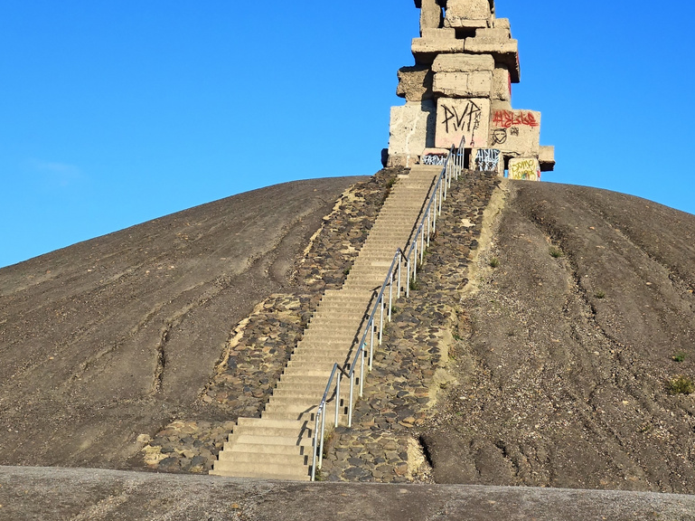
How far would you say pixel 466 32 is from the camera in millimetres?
37851

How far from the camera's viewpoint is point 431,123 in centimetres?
3778

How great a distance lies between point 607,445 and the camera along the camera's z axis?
17.9 metres

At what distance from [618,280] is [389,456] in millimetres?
11002

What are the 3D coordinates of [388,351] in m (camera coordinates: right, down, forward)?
(0.95, 2.12, 21.70)

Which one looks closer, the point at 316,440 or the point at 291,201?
the point at 316,440

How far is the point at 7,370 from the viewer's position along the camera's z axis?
2241cm

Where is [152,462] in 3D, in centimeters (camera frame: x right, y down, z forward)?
(-372, 385, 1774)

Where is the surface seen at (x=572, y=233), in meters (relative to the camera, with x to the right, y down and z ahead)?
(7.03, -0.83, 29.01)

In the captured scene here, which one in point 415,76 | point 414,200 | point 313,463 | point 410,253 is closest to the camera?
point 313,463

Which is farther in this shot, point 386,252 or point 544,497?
point 386,252

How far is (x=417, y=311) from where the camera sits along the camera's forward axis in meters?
23.7

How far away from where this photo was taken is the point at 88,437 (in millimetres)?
18942

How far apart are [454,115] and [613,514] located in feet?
84.9

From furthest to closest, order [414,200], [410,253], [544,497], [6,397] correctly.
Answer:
[414,200]
[410,253]
[6,397]
[544,497]

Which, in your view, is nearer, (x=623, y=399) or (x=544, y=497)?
(x=544, y=497)

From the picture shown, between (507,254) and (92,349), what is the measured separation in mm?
12009

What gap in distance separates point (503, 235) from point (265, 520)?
57.0 feet

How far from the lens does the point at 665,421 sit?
61.8 ft

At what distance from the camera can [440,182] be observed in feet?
103

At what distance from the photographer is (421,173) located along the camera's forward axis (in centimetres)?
3362

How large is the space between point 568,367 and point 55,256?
1986 cm

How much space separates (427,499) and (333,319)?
9.60 metres
